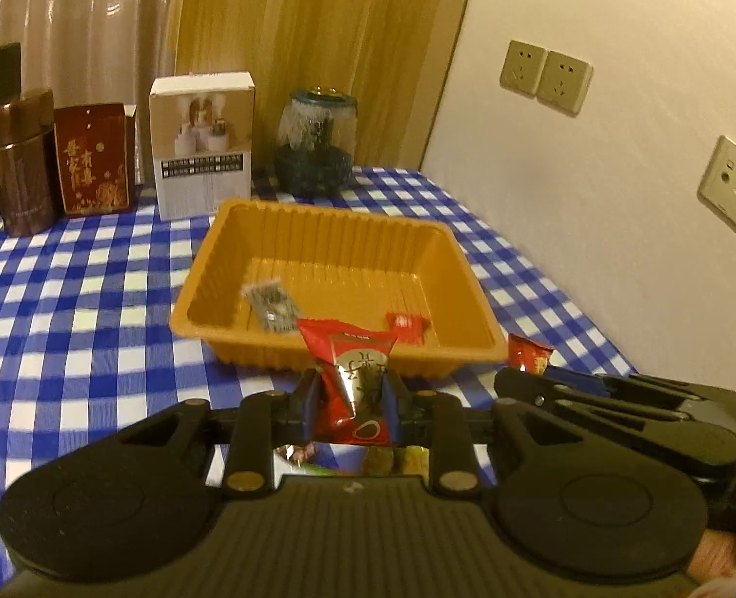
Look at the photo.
In terms of distance to the camera, which is greater: the surface at [535, 213] or the surface at [156, 263]? Answer in a sentence. Answer: The surface at [535, 213] is farther.
Looking at this photo, what's the depth of the surface at [635, 97], in centimetres? Tell me briefly. Answer: Roughly 33.5 centimetres from the viewpoint.
Let me know the depth of the surface at [563, 219]. (Unit: centimetres) Tell me briefly. Answer: Depth: 49.3 centimetres.
Report the depth difference of the surface at [259, 83] with respect to the surface at [159, 165]. (Unit: centimetres) Tell me briefly. Answer: Something like 10.5 centimetres.
Compute the depth of the surface at [140, 300] in camera coordinates. (Unit: centimetres) Tell me briefly. Answer: Looks like 32.8 centimetres.
